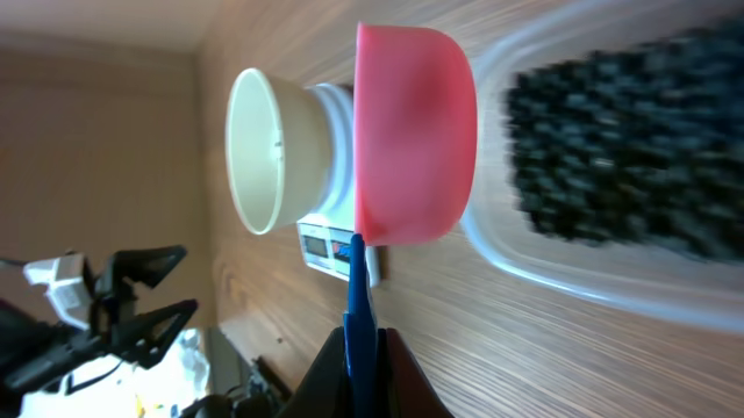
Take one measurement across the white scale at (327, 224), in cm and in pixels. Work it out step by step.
Physical size ≈ 22.3 cm
Edge pixels: (322, 271), (338, 86)
Size in the image = √((338 - 322)² + (271 - 86)²) = 186 px
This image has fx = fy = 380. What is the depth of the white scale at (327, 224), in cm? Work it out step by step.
Distance = focal length · physical size / size in the image = 380 · 22.3 / 186 = 45.6 cm
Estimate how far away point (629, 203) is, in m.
0.172
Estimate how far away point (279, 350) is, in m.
0.691
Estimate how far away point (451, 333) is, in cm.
32.2
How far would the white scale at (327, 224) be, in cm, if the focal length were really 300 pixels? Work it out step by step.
Distance = focal length · physical size / size in the image = 300 · 22.3 / 186 = 36.0 cm
